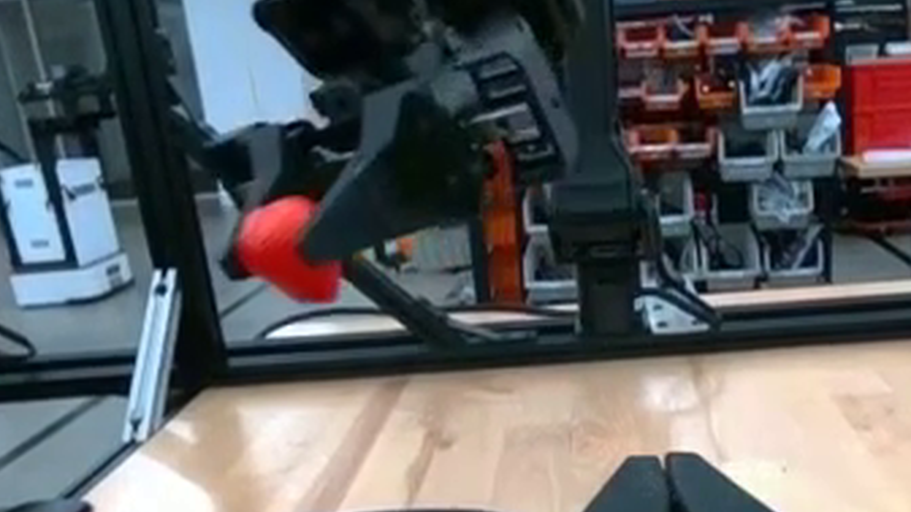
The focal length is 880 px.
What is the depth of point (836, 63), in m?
2.20
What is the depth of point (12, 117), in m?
3.57
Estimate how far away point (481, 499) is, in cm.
51.8
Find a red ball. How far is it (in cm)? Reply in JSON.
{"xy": [272, 231], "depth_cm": 32.5}
